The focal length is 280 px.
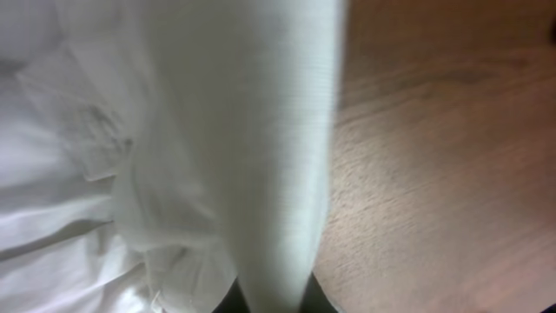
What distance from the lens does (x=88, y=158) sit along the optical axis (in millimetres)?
138

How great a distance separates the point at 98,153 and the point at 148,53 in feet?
0.181

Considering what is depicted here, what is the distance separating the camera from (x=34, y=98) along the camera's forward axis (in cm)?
12.4

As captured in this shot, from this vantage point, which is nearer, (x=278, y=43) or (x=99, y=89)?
(x=99, y=89)

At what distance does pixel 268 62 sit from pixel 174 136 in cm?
6.4

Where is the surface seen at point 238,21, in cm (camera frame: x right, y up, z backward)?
(-1.9, 6.8, -14.2)

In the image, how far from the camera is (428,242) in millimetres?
257

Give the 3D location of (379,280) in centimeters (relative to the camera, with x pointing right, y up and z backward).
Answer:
(9.3, -11.1, -25.0)

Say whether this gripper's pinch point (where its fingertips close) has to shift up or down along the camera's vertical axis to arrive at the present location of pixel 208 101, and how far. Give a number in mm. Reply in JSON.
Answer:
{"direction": "up", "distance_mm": 63}

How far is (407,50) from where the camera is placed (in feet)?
0.596

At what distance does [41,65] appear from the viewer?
0.121 m

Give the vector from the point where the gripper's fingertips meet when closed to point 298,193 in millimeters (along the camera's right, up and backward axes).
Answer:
(15, 10, -91)

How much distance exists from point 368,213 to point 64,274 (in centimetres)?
19.8

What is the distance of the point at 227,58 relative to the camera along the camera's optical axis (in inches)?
5.76

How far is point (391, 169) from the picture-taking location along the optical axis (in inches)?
8.32

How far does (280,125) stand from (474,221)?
0.761 ft

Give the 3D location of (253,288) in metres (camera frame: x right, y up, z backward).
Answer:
(-0.005, -0.030, -0.064)

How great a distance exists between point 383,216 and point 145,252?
17.3 centimetres

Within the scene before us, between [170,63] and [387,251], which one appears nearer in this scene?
[170,63]

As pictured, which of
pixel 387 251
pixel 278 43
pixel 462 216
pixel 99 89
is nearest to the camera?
pixel 99 89

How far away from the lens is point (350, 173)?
199mm

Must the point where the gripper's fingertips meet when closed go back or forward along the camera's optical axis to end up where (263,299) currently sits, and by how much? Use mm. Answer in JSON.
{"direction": "back", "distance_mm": 34}

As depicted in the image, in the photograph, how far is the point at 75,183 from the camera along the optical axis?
0.140 m

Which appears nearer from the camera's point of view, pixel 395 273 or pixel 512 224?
pixel 395 273

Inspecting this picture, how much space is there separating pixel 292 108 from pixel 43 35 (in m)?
0.121

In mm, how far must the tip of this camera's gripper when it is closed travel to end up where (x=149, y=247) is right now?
96

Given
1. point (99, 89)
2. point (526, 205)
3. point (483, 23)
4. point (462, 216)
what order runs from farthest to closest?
1. point (526, 205)
2. point (462, 216)
3. point (483, 23)
4. point (99, 89)
